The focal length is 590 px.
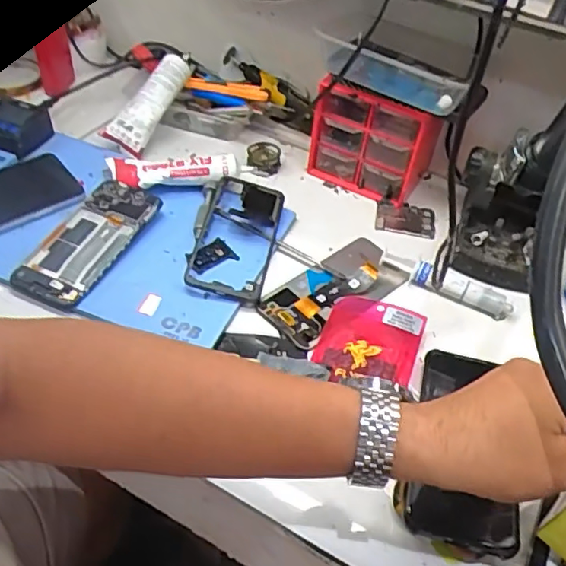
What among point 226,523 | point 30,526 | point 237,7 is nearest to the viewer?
point 226,523

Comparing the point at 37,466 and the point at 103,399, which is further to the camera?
the point at 37,466

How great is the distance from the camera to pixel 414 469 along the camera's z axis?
12.67 inches

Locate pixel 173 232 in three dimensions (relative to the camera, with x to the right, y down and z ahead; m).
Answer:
(-0.111, -0.052, 0.599)

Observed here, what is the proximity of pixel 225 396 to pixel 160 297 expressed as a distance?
0.767ft

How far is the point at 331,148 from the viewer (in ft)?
2.216

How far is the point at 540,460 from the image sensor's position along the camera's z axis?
1.020 ft

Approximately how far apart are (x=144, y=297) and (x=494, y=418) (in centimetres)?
33.9

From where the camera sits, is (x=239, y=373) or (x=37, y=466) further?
(x=37, y=466)

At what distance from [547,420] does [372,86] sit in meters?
0.377

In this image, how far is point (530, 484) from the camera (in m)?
0.311

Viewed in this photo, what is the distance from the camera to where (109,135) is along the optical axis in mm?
711

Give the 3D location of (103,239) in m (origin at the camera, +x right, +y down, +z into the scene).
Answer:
(-0.180, -0.044, 0.589)

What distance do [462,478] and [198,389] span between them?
15.2 cm

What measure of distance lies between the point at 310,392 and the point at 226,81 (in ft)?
1.802

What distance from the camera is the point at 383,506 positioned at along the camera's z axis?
0.422 metres

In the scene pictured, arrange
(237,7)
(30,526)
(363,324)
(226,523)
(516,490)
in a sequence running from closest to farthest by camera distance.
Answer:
(516,490) → (226,523) → (363,324) → (30,526) → (237,7)

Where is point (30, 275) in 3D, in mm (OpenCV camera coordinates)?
(-231, -7, 539)

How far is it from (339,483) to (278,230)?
29.3 centimetres

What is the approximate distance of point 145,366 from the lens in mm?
332

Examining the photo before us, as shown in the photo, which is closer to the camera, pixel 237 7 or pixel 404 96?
pixel 404 96

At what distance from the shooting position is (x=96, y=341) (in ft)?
1.126

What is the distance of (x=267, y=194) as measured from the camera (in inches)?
24.77
